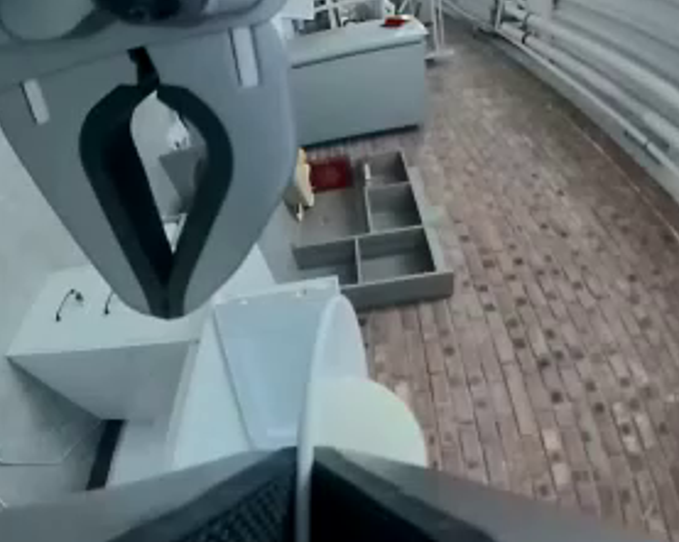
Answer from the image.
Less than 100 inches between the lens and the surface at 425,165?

Yes

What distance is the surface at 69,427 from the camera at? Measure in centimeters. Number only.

96.0

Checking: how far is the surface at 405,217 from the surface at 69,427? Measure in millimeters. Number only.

1478

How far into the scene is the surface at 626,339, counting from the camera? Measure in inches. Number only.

41.2

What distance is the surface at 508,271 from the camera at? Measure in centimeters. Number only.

131.3

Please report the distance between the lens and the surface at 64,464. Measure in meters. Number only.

0.906

